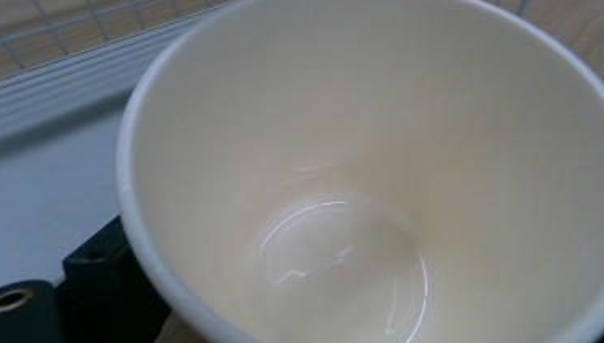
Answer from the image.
point (288, 212) → the cup at (390, 171) length (centimeters) = 4.1
point (114, 312) → point (497, 182) length (centimeters) = 9.5
point (20, 26) → point (473, 5) length (centimeters) = 33.4
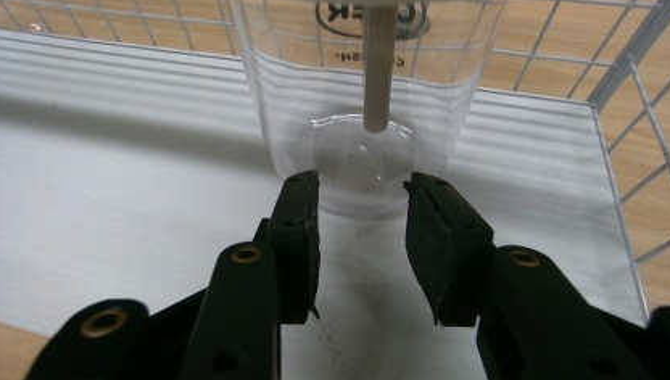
point (108, 279) → point (49, 15) length (centimeters) = 24.9
point (137, 21) → point (657, 16) length (centimeters) = 29.5
point (548, 239) → point (255, 150) length (centimeters) = 12.0
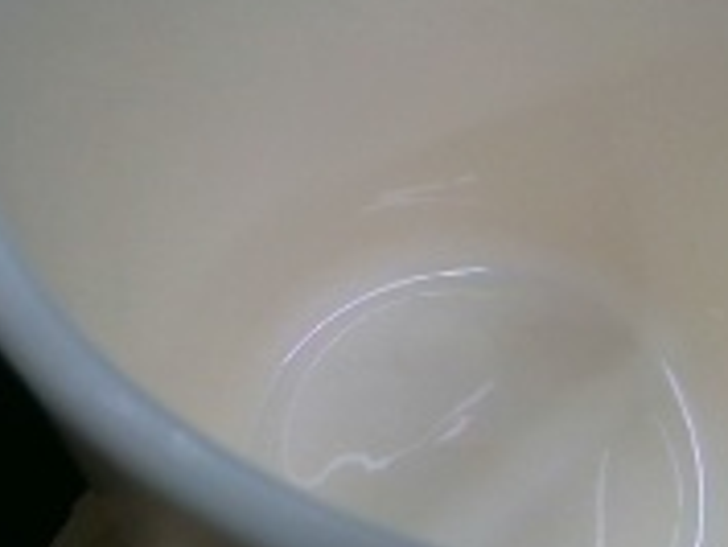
point (639, 372) → point (84, 528) length (centimeters) = 7.3
point (450, 183) → point (656, 244) length (centimeters) = 2.8
point (335, 400) → point (318, 363) length (centimeters) = 0.6
